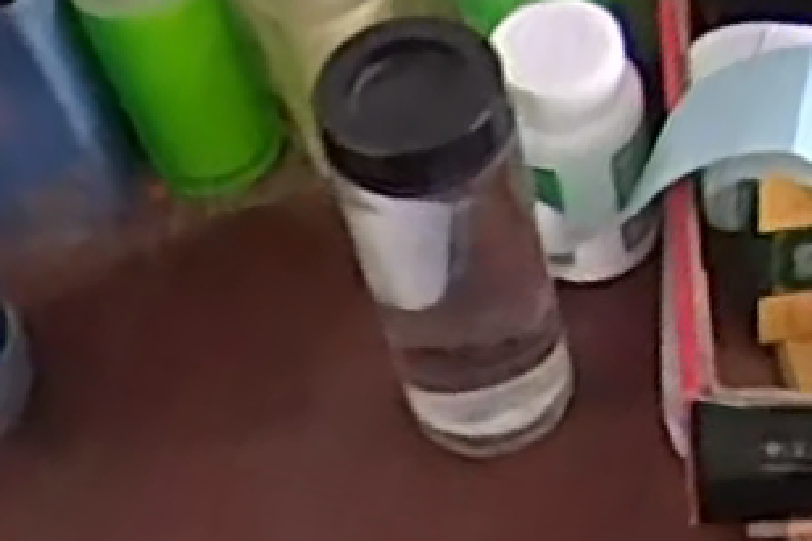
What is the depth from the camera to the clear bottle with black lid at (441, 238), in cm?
68.8
